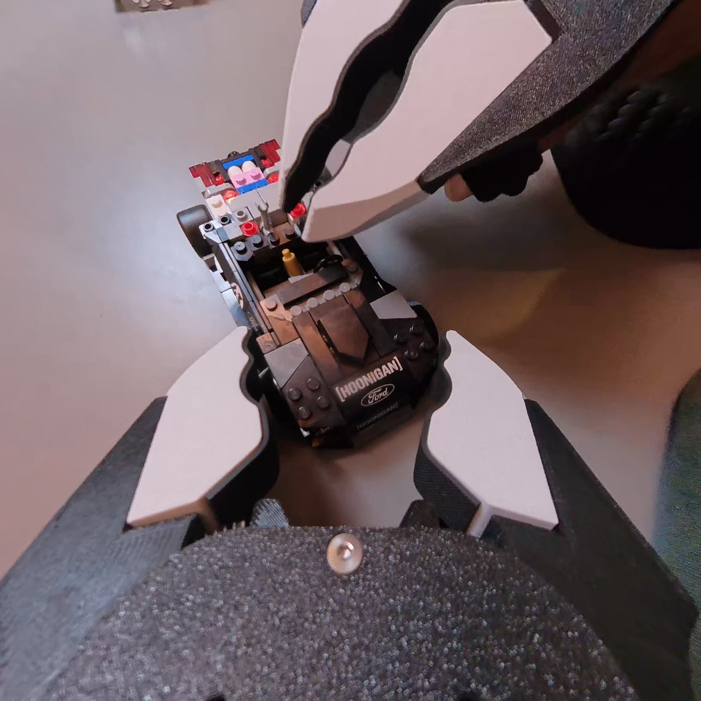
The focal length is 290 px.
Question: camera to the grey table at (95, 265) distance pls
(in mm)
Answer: About 154 mm.

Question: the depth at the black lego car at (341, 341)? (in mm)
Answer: About 114 mm.

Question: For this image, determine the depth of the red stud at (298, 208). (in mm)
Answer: About 137 mm.

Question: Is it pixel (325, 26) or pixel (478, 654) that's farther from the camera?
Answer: Pixel (325, 26).

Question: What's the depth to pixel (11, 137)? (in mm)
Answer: About 175 mm.

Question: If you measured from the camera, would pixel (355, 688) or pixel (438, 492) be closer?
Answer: Pixel (355, 688).

